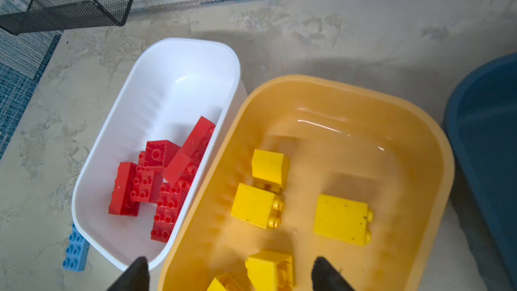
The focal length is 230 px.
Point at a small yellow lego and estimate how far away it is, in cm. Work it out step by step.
Pixel: (257, 206)
Endpoints: (234, 200), (280, 214)
Span in pixels = sqrt((280 - 234)**2 + (214 - 200)**2) = 48 px
True span ~ 4.7 cm
Distance from the camera = focal length * true span / span in pixels = 230 * 4.7 / 48 = 22.5 cm
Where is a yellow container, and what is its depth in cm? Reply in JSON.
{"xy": [367, 150], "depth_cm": 22.2}
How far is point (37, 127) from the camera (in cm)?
47.9
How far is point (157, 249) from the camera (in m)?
0.271
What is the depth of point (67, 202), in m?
0.374
